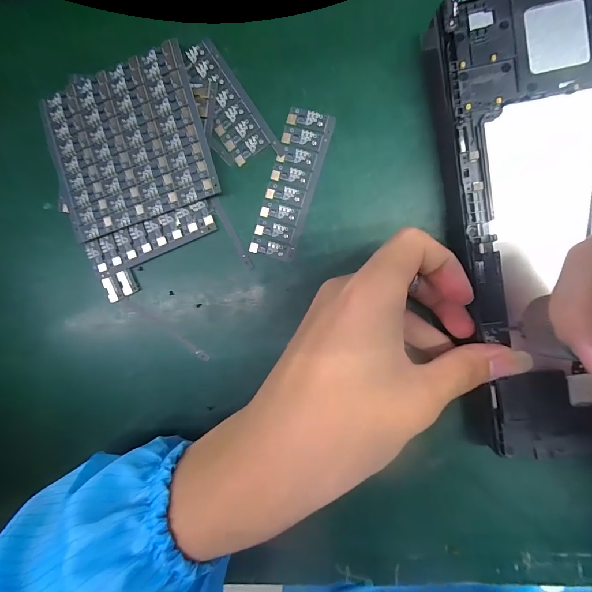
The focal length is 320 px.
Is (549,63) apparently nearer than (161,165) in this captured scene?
Yes

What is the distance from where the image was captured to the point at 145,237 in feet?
0.732

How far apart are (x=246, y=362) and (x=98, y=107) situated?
0.203 metres

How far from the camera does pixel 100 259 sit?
0.229m

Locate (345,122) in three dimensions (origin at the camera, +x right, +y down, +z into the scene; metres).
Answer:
(0.032, -0.111, 0.205)

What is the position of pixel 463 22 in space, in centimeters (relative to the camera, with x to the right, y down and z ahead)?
(8.7, -14.3, 16.8)

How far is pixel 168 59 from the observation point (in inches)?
8.36

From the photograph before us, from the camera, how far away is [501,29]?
16.6cm

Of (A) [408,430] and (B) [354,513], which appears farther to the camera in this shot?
(B) [354,513]

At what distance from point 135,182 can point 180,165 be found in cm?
3.4

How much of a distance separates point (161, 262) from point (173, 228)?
2.6 cm

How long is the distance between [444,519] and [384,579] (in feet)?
0.183

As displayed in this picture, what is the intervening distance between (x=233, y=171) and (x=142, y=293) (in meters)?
0.108

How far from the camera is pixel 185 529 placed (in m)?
0.138

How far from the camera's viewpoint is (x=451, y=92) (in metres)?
0.173

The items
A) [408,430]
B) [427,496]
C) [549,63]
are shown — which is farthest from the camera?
[427,496]

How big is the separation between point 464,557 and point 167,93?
1.169 feet

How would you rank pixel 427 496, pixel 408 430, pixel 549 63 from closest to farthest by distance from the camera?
pixel 408 430 → pixel 549 63 → pixel 427 496

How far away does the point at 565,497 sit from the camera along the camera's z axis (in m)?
0.194

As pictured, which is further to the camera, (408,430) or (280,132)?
(280,132)

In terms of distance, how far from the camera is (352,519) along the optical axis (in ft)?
0.710

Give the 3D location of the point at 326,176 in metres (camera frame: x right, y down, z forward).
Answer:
(0.020, -0.077, 0.207)

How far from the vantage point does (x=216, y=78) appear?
21.3 cm
